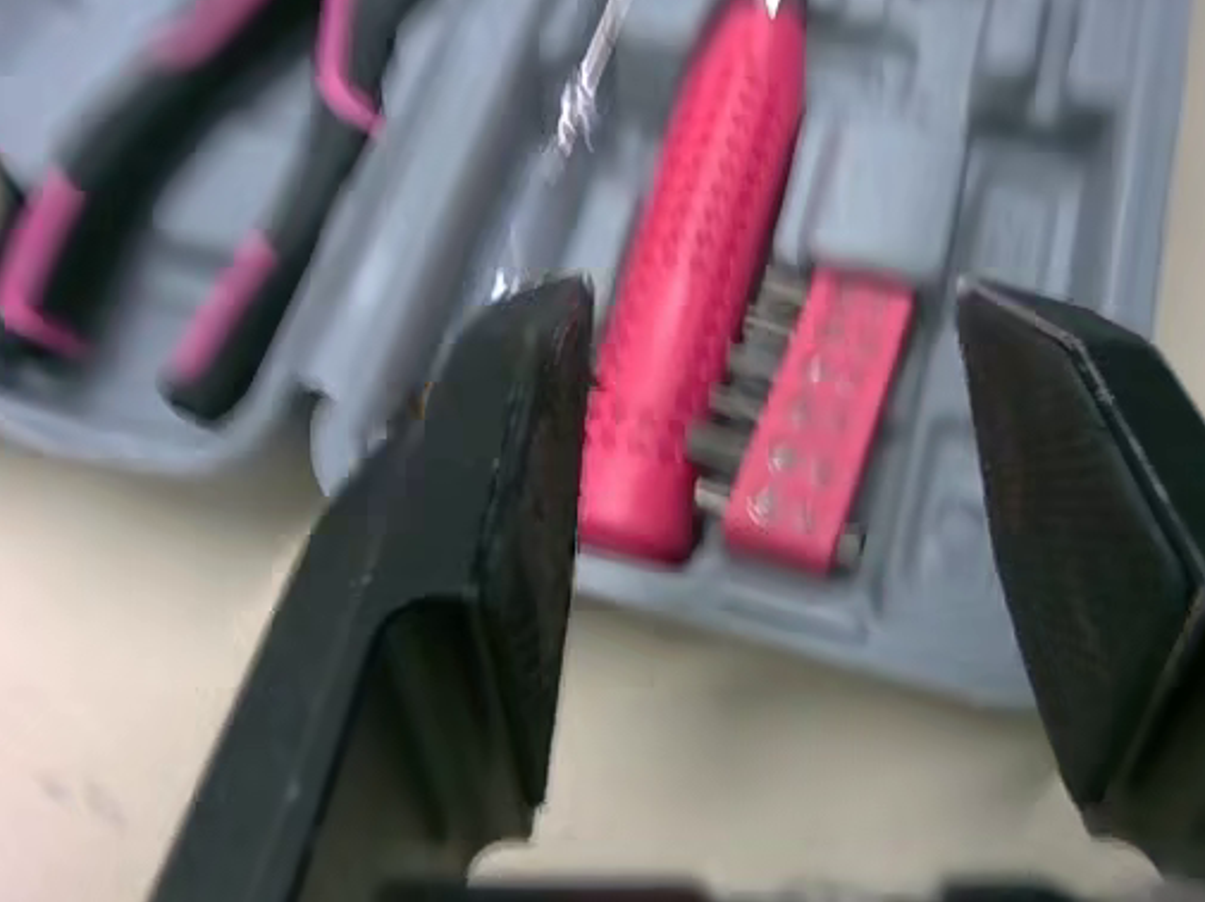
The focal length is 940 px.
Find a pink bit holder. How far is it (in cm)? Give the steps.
Position in the image: (810, 414)
Endpoints: (766, 401), (873, 433)
Apparent size = √((873 − 766)² + (433 − 401)²) = 112 px
Actual size ≈ 1.7 cm
Depth = focal length × actual size / apparent size = 940 × 1.7 / 112 = 14.3 cm
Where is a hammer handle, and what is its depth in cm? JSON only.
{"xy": [681, 273], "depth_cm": 16.1}
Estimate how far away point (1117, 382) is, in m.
0.07
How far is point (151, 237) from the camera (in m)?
0.18
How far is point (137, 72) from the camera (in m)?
0.18
